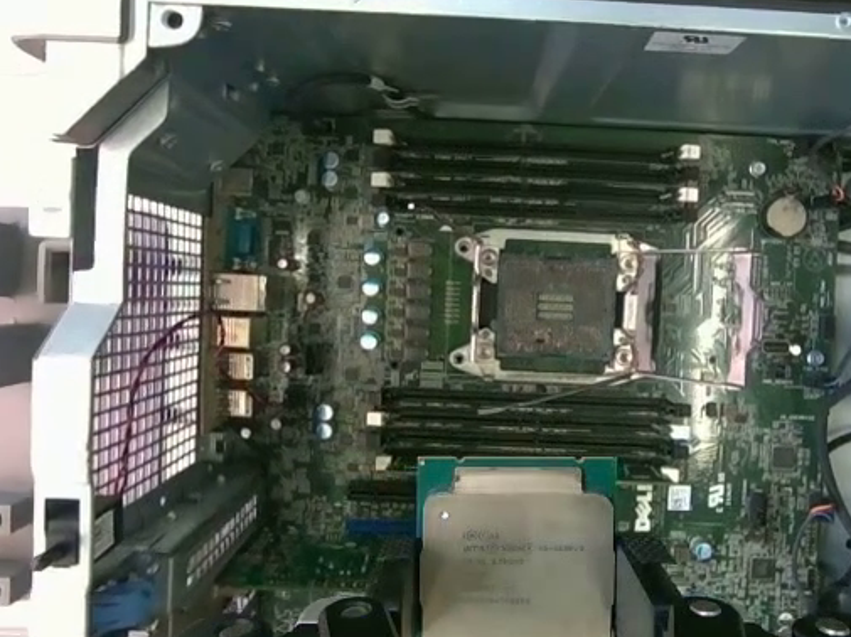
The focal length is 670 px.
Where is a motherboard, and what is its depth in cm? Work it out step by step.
Position in the image: (442, 287)
Endpoints: (219, 373), (827, 375)
Size in pixels = sqrt((827 - 219)^2 + (375 - 373)^2) = 608 px
True size ≈ 30.4 cm
Distance = focal length * true size / size in pixels = 670 * 30.4 / 608 = 33.5 cm
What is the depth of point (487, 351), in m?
0.337
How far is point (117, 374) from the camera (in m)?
0.224
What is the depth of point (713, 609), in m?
0.115
